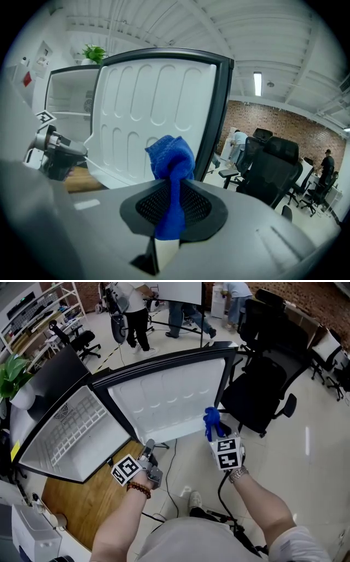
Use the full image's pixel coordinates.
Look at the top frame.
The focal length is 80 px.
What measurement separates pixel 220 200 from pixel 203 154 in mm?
109

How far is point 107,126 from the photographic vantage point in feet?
0.700

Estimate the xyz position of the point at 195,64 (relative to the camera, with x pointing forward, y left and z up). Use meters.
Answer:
(0.139, -0.041, 0.158)

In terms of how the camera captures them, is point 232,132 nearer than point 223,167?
No

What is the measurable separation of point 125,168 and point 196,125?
0.241 metres

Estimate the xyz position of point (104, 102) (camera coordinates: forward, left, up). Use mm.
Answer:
(200, 229, 115)

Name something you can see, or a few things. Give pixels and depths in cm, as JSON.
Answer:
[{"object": "cloth", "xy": [170, 164], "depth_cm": 9.9}, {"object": "door", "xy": [153, 109], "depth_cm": 17.7}]

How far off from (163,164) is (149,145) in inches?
4.38

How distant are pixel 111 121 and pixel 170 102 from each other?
0.614 ft

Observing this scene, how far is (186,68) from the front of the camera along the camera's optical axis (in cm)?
14.5

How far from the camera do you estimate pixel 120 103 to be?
0.625 feet

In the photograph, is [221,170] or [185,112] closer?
[185,112]

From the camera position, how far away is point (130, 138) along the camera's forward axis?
0.203m

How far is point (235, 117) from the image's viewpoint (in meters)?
2.897

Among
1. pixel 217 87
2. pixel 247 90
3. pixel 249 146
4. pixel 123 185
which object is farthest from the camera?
pixel 247 90

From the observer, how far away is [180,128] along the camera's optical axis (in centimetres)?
17.3

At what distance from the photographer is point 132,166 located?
0.220m

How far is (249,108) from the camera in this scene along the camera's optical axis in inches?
96.74
